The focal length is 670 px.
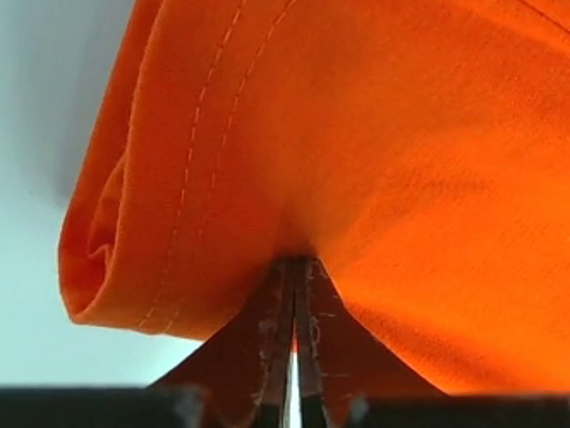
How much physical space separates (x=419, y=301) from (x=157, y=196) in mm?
66

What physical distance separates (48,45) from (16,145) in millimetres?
25

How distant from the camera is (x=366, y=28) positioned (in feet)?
0.357

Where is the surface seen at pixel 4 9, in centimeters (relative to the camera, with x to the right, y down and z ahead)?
(-5.1, -3.7, 12.2)

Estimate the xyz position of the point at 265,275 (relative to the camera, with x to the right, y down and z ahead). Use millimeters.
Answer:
(-3, 12, 132)

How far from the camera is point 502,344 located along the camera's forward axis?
15.6cm

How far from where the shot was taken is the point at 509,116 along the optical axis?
0.115 m

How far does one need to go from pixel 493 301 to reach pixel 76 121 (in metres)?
0.098

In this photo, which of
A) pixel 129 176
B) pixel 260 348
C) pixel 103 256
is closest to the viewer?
pixel 260 348

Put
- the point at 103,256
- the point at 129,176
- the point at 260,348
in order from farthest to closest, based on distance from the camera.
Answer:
the point at 103,256
the point at 129,176
the point at 260,348

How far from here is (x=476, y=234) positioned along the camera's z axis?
0.138 meters

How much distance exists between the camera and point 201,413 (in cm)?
3.7

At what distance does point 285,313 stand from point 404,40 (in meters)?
0.049

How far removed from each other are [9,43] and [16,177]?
31 mm

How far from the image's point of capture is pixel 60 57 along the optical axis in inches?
4.99

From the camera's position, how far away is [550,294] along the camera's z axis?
146 millimetres

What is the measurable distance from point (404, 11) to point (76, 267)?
0.083 metres

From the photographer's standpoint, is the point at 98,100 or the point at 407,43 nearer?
the point at 407,43

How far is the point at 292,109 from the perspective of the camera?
0.392 ft

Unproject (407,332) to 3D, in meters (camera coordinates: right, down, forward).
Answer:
(0.029, 0.028, 0.154)

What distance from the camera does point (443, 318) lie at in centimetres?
15.2

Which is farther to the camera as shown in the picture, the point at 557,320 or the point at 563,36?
the point at 557,320

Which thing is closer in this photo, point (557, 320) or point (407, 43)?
point (407, 43)
